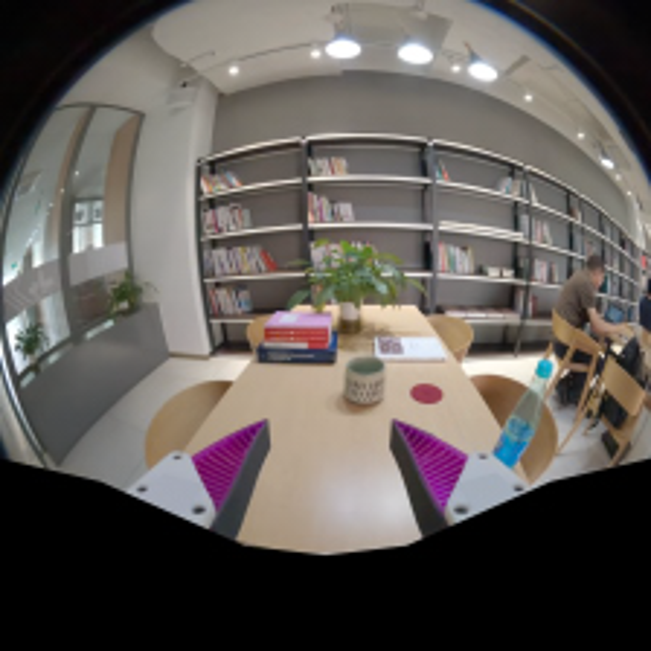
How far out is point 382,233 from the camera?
2.22m

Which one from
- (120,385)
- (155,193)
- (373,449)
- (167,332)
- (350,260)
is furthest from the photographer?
(167,332)

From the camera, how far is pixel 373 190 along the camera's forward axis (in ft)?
6.85

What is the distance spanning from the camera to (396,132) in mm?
1834

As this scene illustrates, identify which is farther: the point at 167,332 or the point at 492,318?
the point at 167,332

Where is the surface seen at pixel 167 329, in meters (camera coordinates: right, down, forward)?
(-1.760, 0.057, 2.410)

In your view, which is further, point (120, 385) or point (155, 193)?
point (155, 193)

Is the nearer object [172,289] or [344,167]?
[344,167]

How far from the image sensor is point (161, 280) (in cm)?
221.5

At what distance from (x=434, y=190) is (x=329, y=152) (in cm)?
103.6

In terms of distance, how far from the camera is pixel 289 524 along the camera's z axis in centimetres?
29.1

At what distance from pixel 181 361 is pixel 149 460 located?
2.30 metres

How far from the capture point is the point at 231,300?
8.010 ft

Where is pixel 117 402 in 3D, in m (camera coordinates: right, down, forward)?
(-1.866, 0.696, 1.584)

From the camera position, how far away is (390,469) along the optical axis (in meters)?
0.39

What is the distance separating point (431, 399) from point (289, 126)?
260.4cm

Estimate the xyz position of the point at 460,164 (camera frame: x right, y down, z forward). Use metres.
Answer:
(1.317, -1.576, 1.849)

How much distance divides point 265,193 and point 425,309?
76.11 inches

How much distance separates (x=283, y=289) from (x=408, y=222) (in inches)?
54.50

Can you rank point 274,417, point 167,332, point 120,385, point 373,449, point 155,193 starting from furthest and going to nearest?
point 167,332 > point 155,193 > point 120,385 > point 274,417 > point 373,449

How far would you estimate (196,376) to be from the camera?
6.953ft

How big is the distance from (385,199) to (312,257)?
34.44 inches

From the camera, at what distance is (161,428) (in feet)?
1.72
